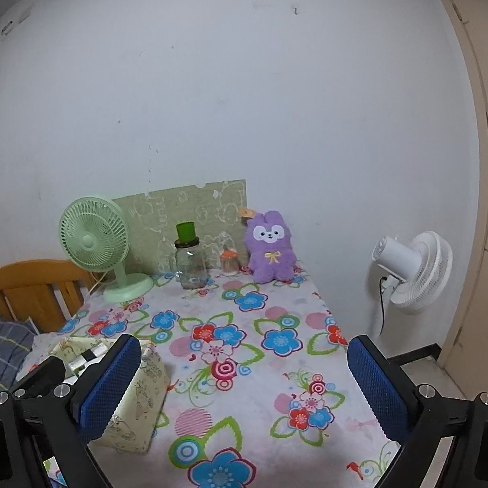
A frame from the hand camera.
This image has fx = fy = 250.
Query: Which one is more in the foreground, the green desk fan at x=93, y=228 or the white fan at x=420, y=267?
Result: It looks like the green desk fan is nearer.
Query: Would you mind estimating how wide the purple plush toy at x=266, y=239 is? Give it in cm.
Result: Just about 12.2 centimetres.
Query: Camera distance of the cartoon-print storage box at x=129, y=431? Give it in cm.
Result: Maybe 23.1 centimetres.
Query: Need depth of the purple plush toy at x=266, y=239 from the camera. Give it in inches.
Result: About 27.7 inches.
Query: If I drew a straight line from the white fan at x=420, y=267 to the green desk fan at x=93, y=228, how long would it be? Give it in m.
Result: About 0.939 metres, straight-line.
